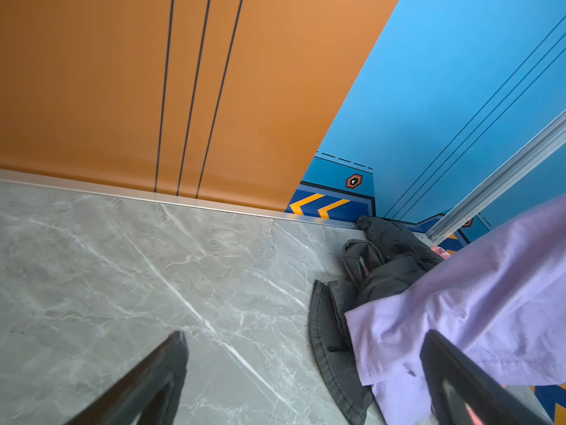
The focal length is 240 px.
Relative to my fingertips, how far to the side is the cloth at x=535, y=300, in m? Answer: Right 0.273 m.
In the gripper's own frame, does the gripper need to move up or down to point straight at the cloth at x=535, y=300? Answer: Down.
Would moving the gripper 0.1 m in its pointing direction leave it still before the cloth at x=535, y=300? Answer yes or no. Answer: Yes.
